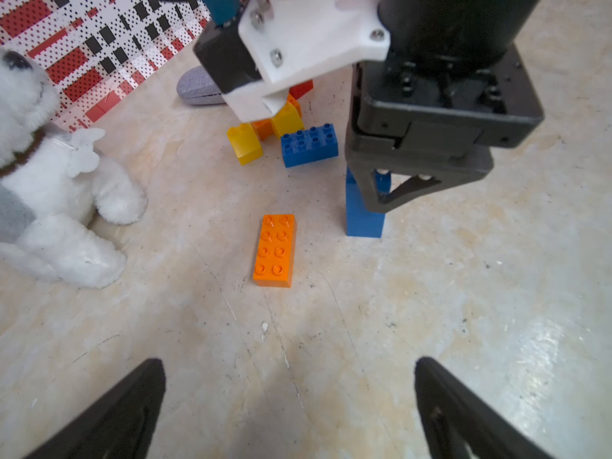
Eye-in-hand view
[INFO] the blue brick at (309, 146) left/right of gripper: right
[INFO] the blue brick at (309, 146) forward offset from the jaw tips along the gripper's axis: 23.8 cm
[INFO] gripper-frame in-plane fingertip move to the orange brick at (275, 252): 0.9 cm to the left, 4.2 cm down
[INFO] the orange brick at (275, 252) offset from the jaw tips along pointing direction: 13.9 cm
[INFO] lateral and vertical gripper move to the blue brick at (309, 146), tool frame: 2.7 cm to the right, 2.7 cm up
